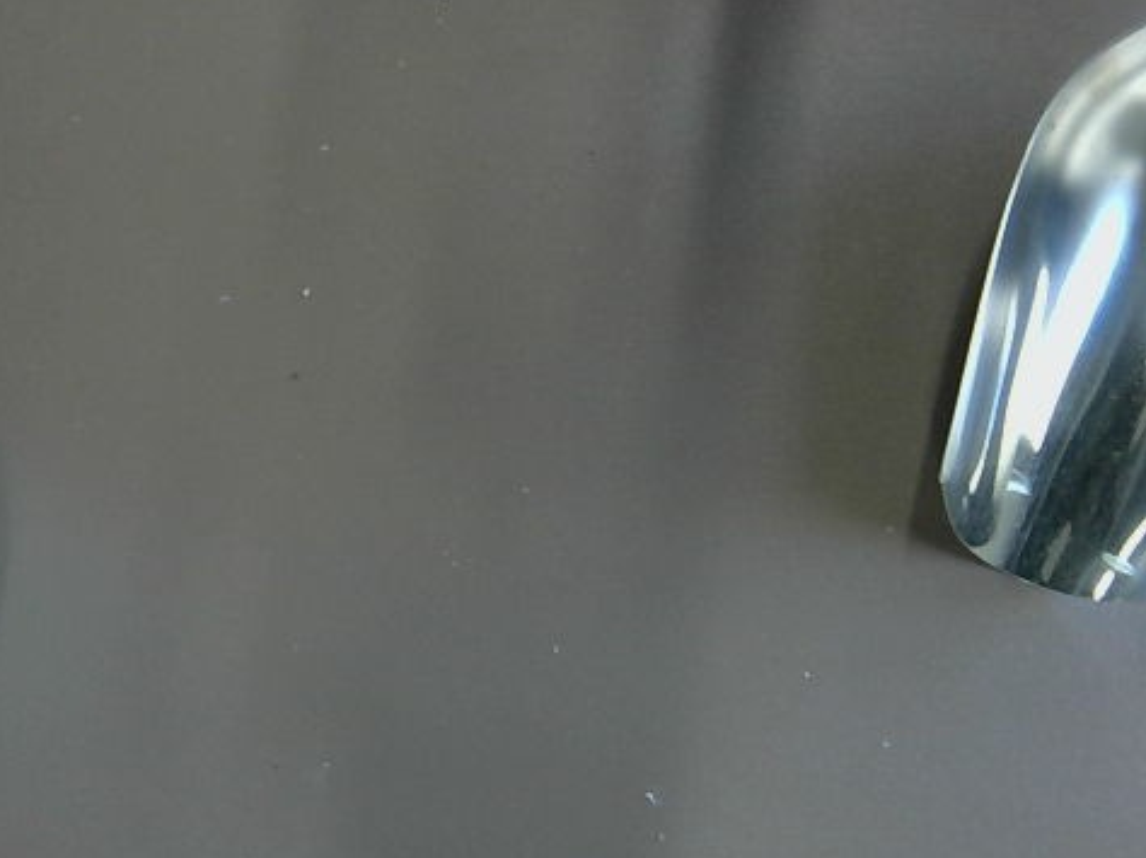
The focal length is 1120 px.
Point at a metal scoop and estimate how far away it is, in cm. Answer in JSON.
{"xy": [1127, 419], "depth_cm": 27.9}
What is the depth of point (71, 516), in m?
0.33
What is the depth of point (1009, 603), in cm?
29.6
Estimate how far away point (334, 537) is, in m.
0.32
